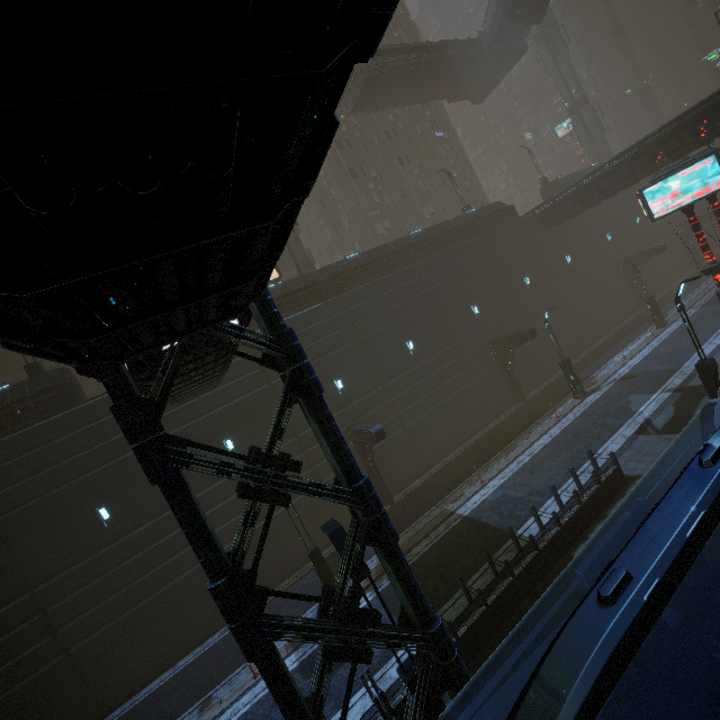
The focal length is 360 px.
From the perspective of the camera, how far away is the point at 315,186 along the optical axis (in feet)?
125

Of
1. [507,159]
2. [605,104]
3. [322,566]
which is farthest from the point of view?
[507,159]

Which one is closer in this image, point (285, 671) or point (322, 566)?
point (285, 671)

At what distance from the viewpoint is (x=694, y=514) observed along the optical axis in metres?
4.51

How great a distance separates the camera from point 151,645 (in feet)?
51.1

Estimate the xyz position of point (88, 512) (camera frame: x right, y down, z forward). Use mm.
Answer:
(-11639, 6530, 15422)

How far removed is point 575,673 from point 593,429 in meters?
16.8

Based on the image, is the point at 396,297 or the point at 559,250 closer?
the point at 396,297

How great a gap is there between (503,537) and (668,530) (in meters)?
10.2

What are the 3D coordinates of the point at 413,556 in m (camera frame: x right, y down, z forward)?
(2.21, 8.13, 14.91)

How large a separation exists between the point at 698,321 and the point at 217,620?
33451 mm

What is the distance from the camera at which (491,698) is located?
8.53 m

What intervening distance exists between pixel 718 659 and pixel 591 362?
26002 millimetres

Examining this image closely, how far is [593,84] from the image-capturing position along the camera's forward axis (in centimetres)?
5441

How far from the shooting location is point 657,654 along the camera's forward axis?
4977 millimetres

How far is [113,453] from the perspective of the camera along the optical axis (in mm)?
15898

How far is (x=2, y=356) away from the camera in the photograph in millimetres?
23219

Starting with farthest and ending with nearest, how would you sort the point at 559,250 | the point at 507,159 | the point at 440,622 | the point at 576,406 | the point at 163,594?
the point at 507,159 → the point at 559,250 → the point at 576,406 → the point at 163,594 → the point at 440,622

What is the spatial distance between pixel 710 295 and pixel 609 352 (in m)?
9.81

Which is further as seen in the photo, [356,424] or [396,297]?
[396,297]

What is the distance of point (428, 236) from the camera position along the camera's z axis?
25344mm

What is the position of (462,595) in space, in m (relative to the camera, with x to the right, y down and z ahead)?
(3.37, 7.71, 11.78)

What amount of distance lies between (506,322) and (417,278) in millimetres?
7808
